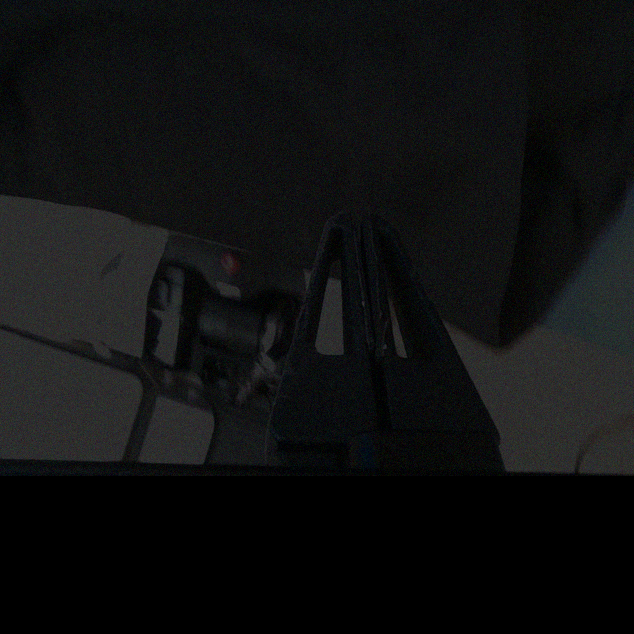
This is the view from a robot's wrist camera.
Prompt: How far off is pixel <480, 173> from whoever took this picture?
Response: About 220 mm

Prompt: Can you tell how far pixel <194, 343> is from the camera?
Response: About 836 mm

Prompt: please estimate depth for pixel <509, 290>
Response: About 245 mm

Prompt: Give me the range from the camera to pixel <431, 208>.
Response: About 241 mm

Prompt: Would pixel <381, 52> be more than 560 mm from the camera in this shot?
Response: No

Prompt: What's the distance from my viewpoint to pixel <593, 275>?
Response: About 235 mm

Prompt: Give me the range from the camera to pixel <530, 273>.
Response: About 240 mm

